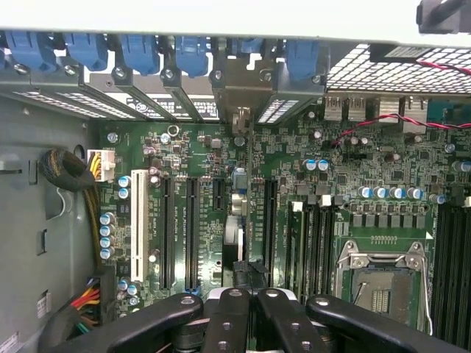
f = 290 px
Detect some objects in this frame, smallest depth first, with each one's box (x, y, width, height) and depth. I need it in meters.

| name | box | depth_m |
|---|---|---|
| blue plastic clip | [5, 31, 52, 41] | 0.105 |
| blue plastic clip | [121, 35, 39, 41] | 0.106 |
| blue plastic clip | [63, 33, 45, 38] | 0.106 |
| blue plastic clip | [286, 40, 33, 42] | 0.107 |
| blue plastic clip | [175, 36, 33, 42] | 0.108 |
| blue plastic clip | [240, 38, 23, 16] | 0.111 |
| black cable bundle | [39, 149, 62, 117] | 0.168 |
| white power connector | [87, 149, 29, 33] | 0.212 |
| white PCI slot | [130, 170, 19, 112] | 0.219 |
| blue capacitor | [118, 176, 13, 12] | 0.224 |
| blue capacitor | [99, 212, 17, 13] | 0.224 |
| blue capacitor | [317, 160, 12, 11] | 0.225 |
| blue capacitor | [100, 247, 14, 13] | 0.225 |
| black RAM slot | [213, 177, 13, 34] | 0.229 |
| black RAM slot | [263, 179, 14, 108] | 0.230 |
| black RAM slot | [185, 178, 15, 112] | 0.230 |
| black RAM slot | [160, 178, 15, 111] | 0.232 |
| green motherboard | [100, 117, 370, 214] | 0.235 |
| black RAM slot | [431, 204, 40, 146] | 0.239 |

